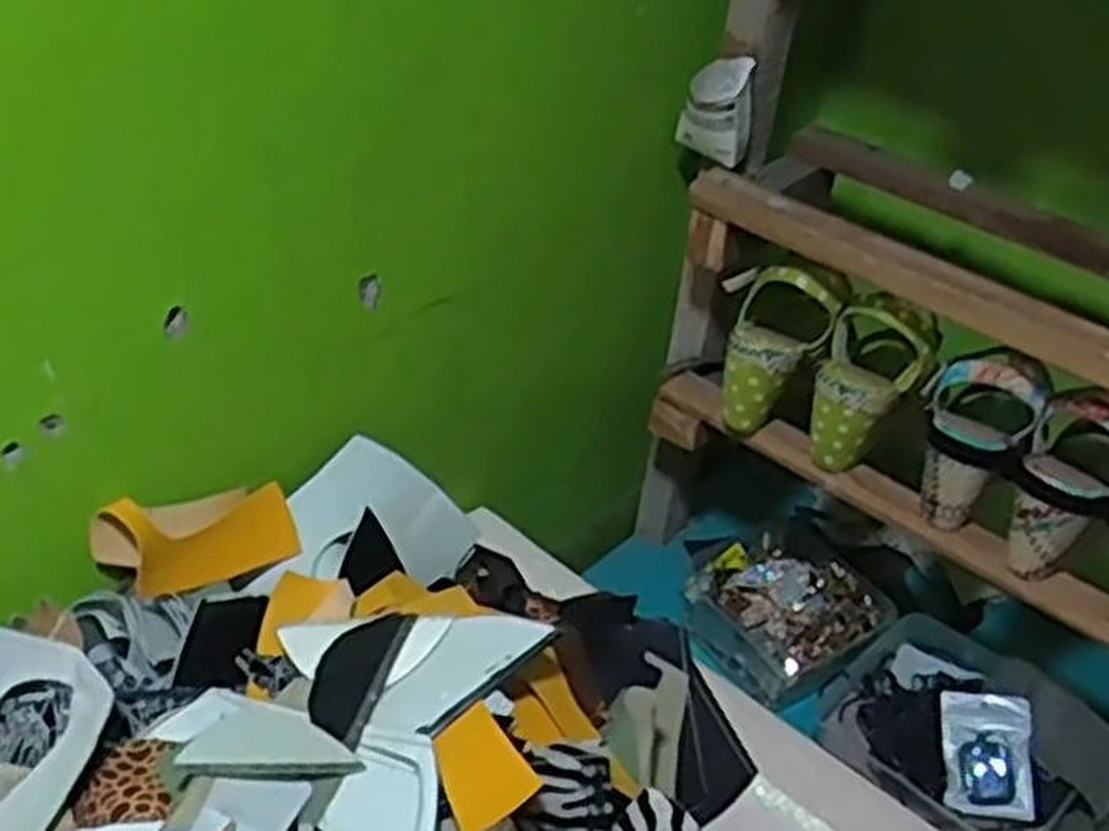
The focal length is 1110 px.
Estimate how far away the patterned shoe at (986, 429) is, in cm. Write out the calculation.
Opposite edges: (1037, 359), (924, 517)
Real span parallel to the image plane ≈ 15.2 cm
Span in pixels = sqrt((1037 - 924)^2 + (517 - 359)^2) = 194 px
Depth = focal length * real span / span in pixels = 1110 * 15.2 / 194 = 87.0 cm
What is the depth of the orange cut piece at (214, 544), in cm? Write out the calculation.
Opposite edges: (92, 555), (298, 532)
Real span parallel to the image plane ≈ 13.7 cm
Span in pixels = sqrt((298 - 92)^2 + (555 - 532)^2) = 207 px
Depth = focal length * real span / span in pixels = 1110 * 13.7 / 207 = 73.5 cm
